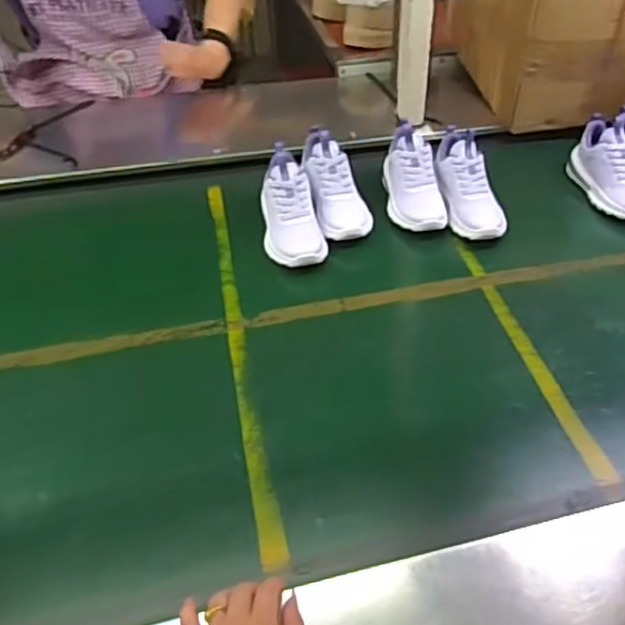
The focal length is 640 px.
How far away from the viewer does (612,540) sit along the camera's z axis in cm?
56.1

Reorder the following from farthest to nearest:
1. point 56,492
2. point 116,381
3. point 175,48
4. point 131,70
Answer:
point 131,70, point 175,48, point 116,381, point 56,492

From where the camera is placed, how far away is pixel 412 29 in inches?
40.73

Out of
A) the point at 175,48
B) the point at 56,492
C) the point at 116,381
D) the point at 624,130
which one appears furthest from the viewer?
the point at 175,48

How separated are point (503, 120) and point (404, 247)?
377 millimetres

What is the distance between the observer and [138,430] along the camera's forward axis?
2.387 ft

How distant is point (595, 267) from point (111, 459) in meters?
0.699

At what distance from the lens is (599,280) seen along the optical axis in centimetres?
88.3

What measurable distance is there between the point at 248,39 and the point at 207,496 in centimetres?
215.8

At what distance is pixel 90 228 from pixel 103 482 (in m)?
0.589

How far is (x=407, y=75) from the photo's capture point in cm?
108.5

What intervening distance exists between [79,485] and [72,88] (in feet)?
3.185

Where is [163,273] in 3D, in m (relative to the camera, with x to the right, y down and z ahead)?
(-0.269, -0.068, 1.217)

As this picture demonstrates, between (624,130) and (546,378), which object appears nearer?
(546,378)

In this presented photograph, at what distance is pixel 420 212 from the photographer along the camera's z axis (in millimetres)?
954

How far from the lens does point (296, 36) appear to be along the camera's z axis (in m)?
1.954

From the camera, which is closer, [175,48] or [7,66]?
[175,48]

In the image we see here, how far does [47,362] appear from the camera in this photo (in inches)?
31.81

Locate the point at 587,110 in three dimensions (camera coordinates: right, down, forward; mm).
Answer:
(482, -351, 1086)

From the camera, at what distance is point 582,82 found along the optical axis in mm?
1059

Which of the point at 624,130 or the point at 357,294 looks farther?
the point at 624,130

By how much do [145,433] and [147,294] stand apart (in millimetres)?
524

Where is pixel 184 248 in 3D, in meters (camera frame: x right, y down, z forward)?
(-0.232, -0.116, 1.220)
